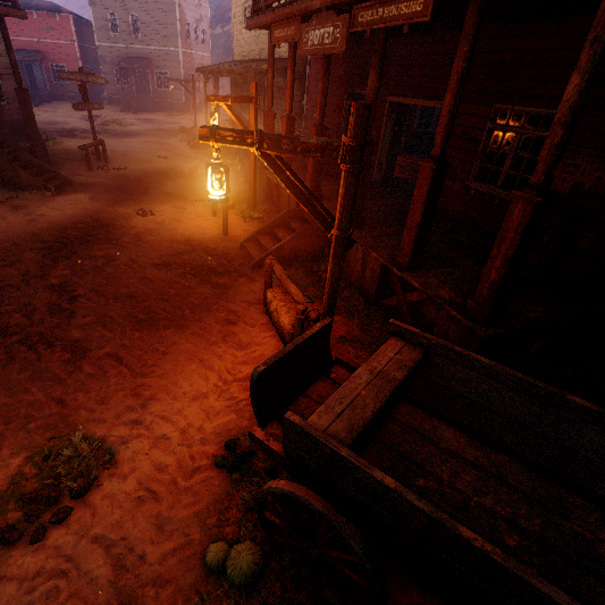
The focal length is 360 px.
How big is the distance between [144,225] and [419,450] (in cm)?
898

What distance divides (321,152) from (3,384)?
483 cm

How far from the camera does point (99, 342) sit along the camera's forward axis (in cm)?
535

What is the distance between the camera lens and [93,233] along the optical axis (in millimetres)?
8883

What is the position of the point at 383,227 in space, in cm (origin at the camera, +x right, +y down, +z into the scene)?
(170, -158, 788)

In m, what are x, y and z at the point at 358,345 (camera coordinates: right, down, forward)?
(0.88, 0.70, 5.86)

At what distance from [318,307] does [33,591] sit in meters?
5.23

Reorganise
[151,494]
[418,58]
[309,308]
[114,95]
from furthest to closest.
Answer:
[114,95], [418,58], [309,308], [151,494]

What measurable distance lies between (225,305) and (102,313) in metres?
2.06

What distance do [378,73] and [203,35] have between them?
40.1 m

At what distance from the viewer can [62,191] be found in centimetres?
1160

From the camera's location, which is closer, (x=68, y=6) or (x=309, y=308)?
(x=309, y=308)

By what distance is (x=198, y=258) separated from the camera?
8186mm

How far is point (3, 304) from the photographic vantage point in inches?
234

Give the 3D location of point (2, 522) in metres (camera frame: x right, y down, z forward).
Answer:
(-2.71, 1.99, 3.09)

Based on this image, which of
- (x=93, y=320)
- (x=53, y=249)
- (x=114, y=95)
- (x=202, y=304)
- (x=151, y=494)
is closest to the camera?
(x=151, y=494)

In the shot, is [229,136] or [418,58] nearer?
[229,136]

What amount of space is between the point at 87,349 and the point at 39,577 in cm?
306

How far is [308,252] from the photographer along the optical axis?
8.24 meters

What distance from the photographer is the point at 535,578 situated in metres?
1.71

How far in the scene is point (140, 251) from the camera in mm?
8229

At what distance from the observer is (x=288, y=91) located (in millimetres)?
9727

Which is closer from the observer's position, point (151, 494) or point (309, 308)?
point (151, 494)
